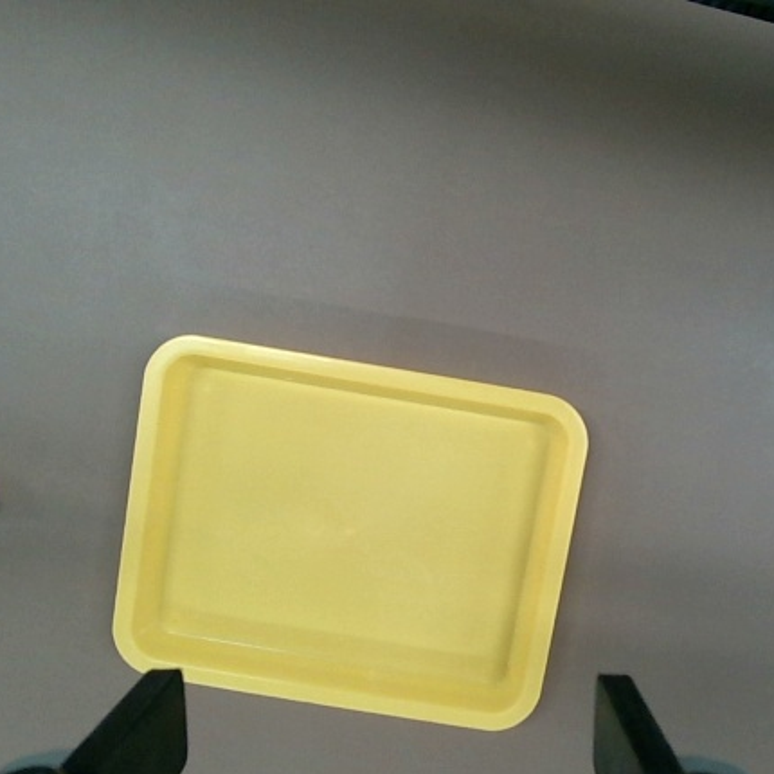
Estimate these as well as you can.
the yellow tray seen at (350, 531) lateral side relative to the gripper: left
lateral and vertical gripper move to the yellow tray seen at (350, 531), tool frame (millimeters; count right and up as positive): [-60, -62]
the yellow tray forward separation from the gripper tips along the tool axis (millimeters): 383
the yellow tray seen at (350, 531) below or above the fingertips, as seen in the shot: above
